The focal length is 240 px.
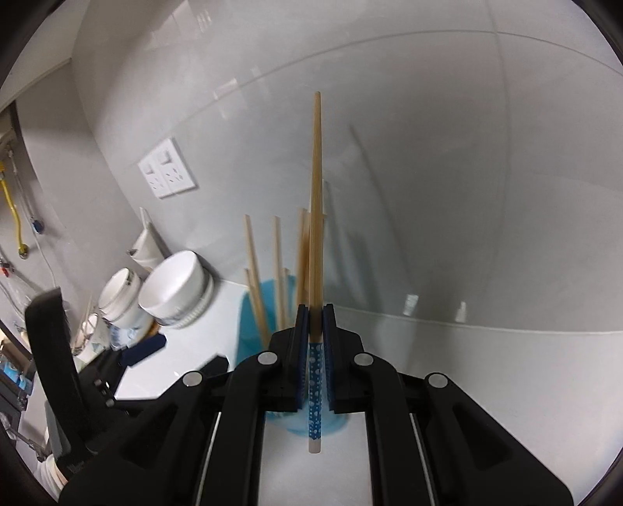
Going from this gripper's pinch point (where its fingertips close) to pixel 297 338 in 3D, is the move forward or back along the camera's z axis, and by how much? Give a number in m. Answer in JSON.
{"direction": "back", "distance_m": 0.034}

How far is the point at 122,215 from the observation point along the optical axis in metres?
0.514

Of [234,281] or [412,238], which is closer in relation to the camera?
[412,238]

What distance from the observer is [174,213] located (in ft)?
1.398

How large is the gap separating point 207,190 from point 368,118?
0.846ft

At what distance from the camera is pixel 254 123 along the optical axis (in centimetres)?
21.2

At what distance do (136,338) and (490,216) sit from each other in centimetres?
70.2

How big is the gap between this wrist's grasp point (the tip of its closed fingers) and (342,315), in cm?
25.2

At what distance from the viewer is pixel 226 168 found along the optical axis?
0.275 metres

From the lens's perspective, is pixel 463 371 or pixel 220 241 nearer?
pixel 463 371

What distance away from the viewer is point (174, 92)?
0.213m

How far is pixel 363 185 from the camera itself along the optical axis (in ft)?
0.702

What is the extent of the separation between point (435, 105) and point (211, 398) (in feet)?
0.693

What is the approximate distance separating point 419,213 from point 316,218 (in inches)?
4.74

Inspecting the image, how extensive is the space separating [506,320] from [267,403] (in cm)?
32.3

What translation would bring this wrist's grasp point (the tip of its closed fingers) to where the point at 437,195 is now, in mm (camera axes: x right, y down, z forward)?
(103, -87, 57)

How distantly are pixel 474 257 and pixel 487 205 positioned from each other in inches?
2.45

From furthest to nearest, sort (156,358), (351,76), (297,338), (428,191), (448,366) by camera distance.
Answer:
(156,358) > (448,366) > (428,191) > (351,76) > (297,338)

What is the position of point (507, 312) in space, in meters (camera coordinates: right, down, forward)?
(0.243, 0.076, 0.229)

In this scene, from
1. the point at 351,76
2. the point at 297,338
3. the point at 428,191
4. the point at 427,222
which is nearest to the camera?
the point at 297,338

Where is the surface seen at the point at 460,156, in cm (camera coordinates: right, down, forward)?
(11.2, -7.6, 15.3)

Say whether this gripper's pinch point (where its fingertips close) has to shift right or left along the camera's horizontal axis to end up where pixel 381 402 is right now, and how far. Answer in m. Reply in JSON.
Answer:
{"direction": "right", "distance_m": 0.017}

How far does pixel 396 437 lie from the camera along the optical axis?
0.147 ft

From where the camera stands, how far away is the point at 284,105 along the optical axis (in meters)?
0.186

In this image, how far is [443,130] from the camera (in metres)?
0.145

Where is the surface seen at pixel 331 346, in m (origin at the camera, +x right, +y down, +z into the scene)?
(0.006, 0.037, 0.090)

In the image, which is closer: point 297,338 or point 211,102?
point 297,338
